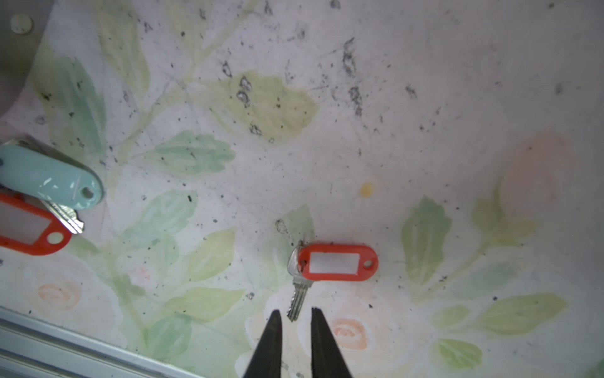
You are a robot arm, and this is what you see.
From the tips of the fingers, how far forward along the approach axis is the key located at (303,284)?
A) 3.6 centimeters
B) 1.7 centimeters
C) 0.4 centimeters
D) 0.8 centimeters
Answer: A)
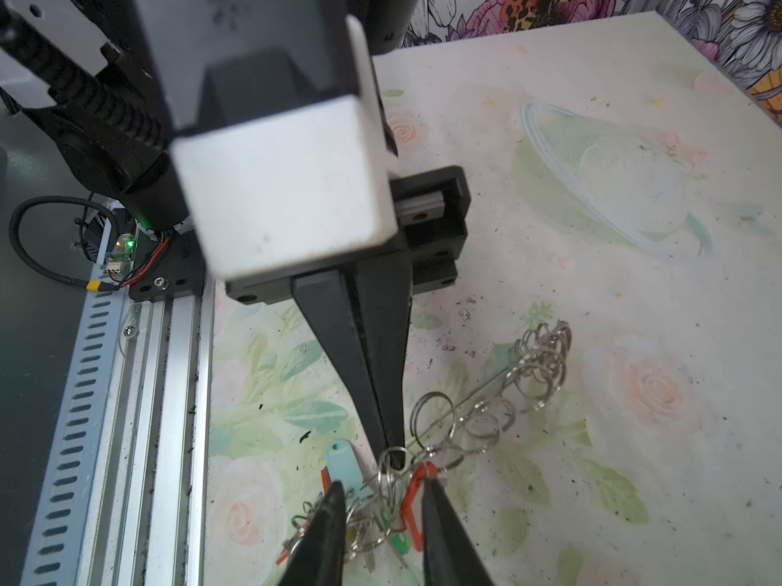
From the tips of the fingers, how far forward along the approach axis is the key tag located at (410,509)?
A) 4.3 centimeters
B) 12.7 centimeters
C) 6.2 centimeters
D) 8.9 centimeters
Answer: A)
